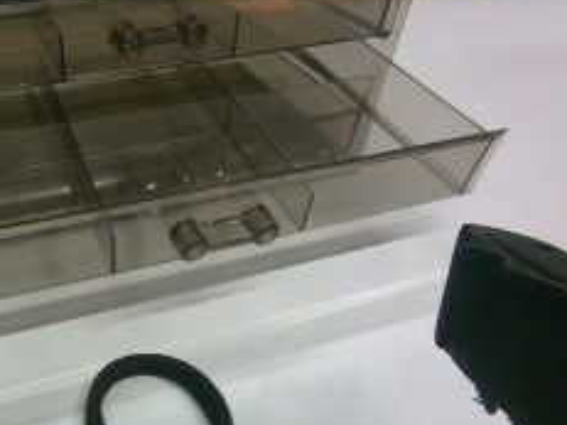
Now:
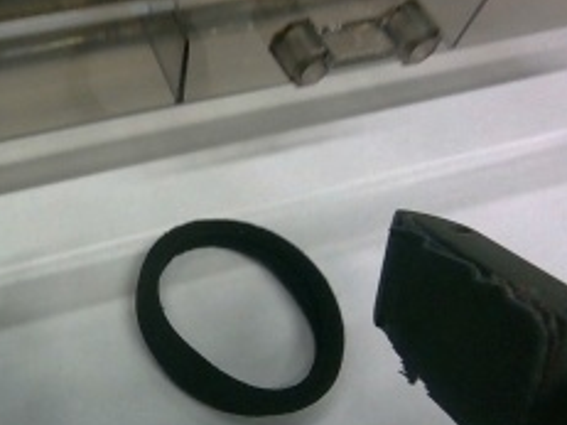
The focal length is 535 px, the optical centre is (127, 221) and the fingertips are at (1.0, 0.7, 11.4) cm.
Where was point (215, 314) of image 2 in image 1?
[144, 424]
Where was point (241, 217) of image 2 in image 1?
[165, 352]
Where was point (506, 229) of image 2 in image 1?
[361, 356]
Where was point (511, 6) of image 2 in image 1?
[338, 202]
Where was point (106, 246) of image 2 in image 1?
[65, 376]
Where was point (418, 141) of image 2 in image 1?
[298, 292]
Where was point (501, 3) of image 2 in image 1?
[325, 203]
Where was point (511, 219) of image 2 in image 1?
[367, 349]
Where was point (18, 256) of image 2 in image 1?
out of view
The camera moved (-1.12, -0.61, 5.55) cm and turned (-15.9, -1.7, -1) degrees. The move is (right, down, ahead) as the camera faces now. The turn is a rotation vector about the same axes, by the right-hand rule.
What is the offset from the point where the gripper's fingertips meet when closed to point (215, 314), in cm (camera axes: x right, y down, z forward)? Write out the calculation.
Same point in image 1: (144, 424)
Lens distortion: small
Without the rotation = (144, 424) rotated by (15.9, 1.7, 1) degrees = (156, 267)
Shift in x = 156 - 215 = -59 px
Pixels from centre = 156 - 127 = 29 px
Depth = (focal length · move right - pixels from centre · move ahead) / shift = (535 · (-1.12) - 29 · 5.55) / (-59) = (-599.2 - 160.95) / (-59) = -760.15 / (-59) = 12.9 cm
Right of the camera = (x - centre x) · depth / focal length = (215 - 127) · 12.9 / 535 = 2.1 cm
Down from the camera = (y - centre y) · depth / focal length = (314 - 221) · 12.9 / 535 = 2.2 cm
From the fingertips = (right, down, depth) - fingertips = (2.1, 2.2, 12.9) - (1.0, 0.7, 11.4) = (1.1, 1.5, 1.5) cm
Between the fingers? no
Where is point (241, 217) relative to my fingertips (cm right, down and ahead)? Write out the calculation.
Same point in image 1: (165, 352)
Lens distortion: small
Without the rotation = (165, 352) rotated by (15.9, 1.7, 1) degrees = (179, 202)
Shift in x = 179 - 241 = -62 px
Pixels from centre = 179 - 127 = 52 px
Depth = (focal length · move right - pixels from centre · move ahead) / shift = (535 · (-1.12) - 52 · 5.55) / (-62) = (-599.2 - 288.6) / (-62) = -887.8 / (-62) = 14.3 cm
Right of the camera = (x - centre x) · depth / focal length = (241 - 127) · 14.3 / 535 = 3.0 cm
Down from the camera = (y - centre y) · depth / focal length = (217 - 221) · 14.3 / 535 = -0.1 cm
From the fingertips = (right, down, depth) - fingertips = (3.0, -0.1, 14.3) - (1.0, 0.7, 11.4) = (2.0, -0.8, 2.9) cm
Between the fingers? no
